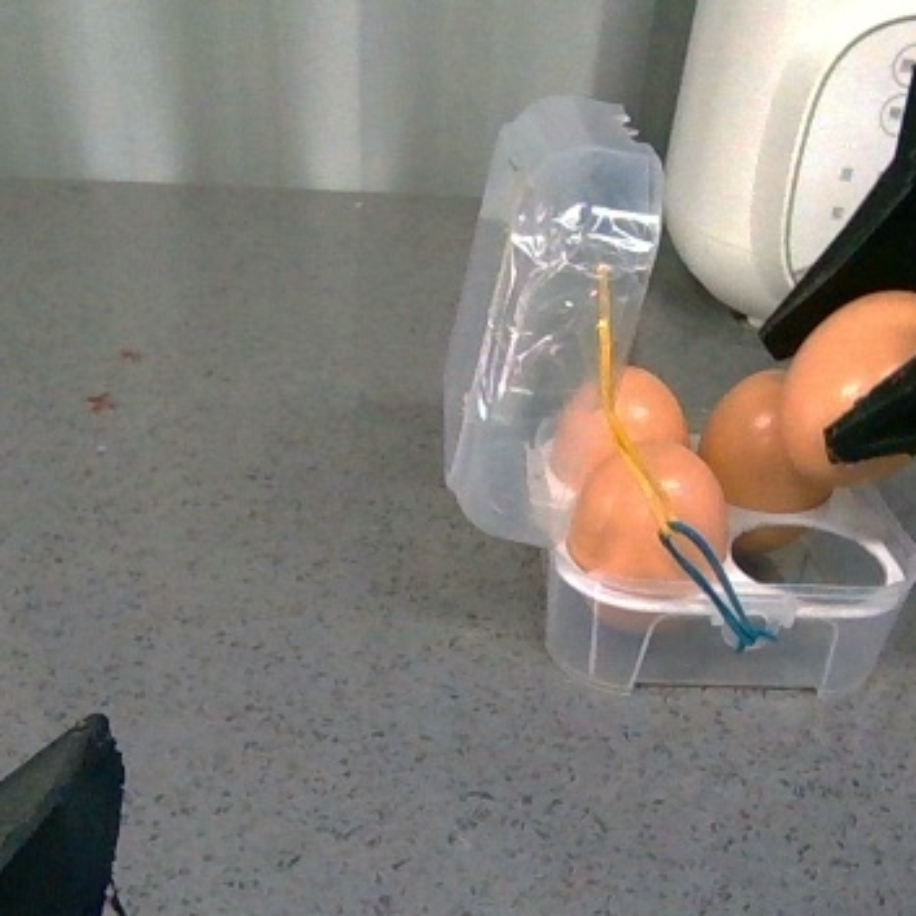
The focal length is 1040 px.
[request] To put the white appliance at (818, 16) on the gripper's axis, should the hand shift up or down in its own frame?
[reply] up
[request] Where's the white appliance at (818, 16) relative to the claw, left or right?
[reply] right
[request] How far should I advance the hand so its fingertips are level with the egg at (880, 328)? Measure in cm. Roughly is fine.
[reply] 16 centimetres
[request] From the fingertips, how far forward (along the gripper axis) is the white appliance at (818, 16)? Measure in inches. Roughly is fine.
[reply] 16 inches
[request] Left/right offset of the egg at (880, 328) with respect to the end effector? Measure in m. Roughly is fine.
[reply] right: 0.10 metres
